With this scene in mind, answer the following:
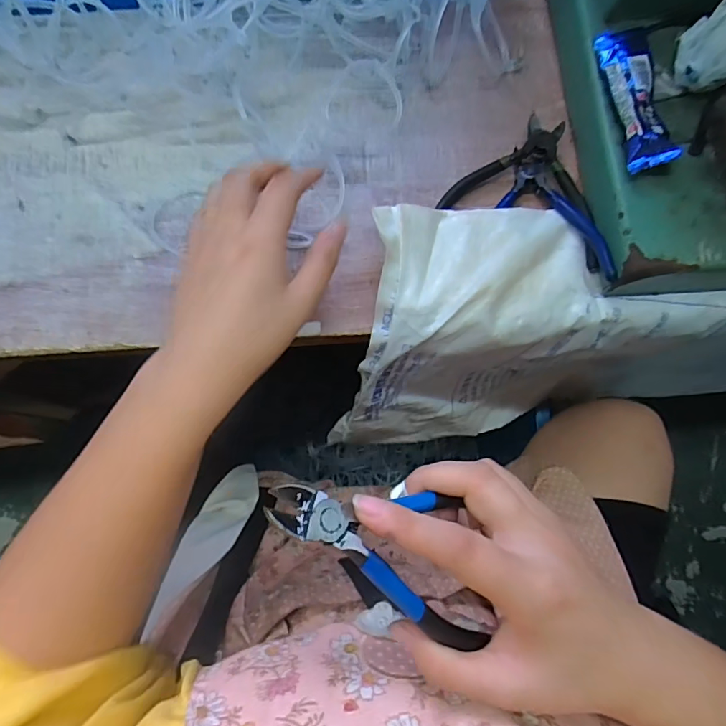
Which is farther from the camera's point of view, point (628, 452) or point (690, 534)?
point (690, 534)

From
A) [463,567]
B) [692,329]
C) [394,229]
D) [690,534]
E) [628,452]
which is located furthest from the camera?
[690,534]

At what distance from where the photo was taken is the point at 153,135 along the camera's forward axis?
1.248 ft

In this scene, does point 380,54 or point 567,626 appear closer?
point 567,626

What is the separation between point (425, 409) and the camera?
52.4 centimetres

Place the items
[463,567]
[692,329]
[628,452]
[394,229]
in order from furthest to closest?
[628,452]
[692,329]
[394,229]
[463,567]

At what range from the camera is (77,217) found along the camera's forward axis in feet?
1.197

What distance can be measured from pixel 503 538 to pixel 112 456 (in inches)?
7.78

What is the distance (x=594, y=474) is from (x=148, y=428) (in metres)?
0.438

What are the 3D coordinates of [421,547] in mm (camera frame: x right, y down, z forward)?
(22, 71, 188)

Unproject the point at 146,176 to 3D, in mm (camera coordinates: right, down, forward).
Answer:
(-165, -142, 373)

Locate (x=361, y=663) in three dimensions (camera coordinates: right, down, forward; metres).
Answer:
(-0.001, 0.146, 0.238)

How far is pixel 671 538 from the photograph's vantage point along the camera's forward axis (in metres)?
1.043

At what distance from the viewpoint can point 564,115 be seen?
38.8 centimetres

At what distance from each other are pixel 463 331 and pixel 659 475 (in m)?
0.335

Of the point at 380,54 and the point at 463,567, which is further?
the point at 380,54

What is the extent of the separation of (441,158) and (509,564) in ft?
0.998

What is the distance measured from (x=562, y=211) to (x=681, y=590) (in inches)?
39.95

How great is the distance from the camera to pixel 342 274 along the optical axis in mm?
358

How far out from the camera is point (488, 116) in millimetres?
388

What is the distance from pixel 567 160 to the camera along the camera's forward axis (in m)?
0.382

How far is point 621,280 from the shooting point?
1.084ft
